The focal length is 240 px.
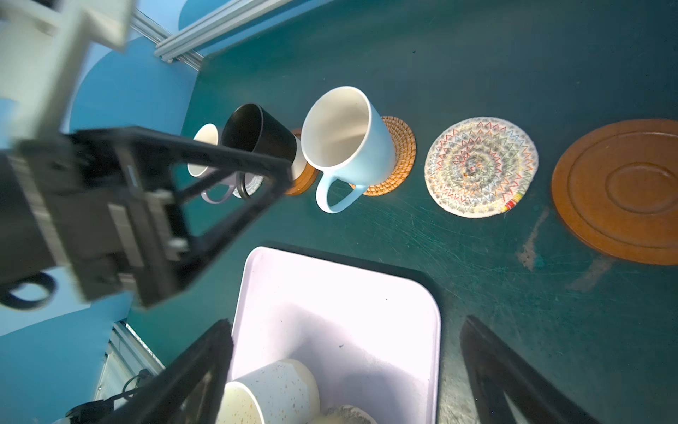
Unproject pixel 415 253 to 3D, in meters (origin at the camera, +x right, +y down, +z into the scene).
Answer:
(0.087, 0.064, 0.277)

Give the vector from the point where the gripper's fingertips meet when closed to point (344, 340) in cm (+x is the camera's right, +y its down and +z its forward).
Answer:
(0.7, 11.8, 20.1)

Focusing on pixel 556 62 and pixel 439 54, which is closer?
pixel 556 62

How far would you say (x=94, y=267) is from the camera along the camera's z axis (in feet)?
0.319

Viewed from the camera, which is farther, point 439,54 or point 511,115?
point 439,54

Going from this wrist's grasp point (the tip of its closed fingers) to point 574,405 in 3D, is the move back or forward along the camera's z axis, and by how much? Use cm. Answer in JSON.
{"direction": "back", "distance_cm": 3.8}

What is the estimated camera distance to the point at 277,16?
52.8cm

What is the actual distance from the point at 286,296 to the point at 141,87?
64.7 cm

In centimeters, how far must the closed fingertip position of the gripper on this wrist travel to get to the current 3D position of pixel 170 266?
7.4

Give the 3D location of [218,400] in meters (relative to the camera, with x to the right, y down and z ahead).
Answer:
(-0.044, 0.070, 0.087)

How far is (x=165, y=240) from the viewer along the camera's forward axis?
0.316 ft

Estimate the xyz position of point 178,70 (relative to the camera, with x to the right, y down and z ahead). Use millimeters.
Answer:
(-460, -331, 675)

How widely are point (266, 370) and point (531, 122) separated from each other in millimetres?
385

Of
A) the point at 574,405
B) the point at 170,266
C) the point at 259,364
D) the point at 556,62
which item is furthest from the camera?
the point at 259,364

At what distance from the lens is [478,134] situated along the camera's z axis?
0.871ft

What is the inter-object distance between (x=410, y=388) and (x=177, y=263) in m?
0.260

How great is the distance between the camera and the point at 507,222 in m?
0.239

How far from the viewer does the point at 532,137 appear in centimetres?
24.3

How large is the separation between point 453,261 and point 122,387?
2.377 feet

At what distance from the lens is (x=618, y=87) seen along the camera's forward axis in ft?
0.714

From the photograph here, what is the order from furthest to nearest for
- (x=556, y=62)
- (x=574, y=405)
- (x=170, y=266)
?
(x=556, y=62), (x=170, y=266), (x=574, y=405)

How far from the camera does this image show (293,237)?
0.377 m

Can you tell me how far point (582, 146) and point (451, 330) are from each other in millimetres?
202

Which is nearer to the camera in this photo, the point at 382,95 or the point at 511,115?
the point at 511,115

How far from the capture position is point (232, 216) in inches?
4.54

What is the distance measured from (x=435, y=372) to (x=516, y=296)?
10.2 cm

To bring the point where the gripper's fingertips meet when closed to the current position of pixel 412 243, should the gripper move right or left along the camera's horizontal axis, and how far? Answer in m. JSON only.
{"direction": "right", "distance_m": 0.087}
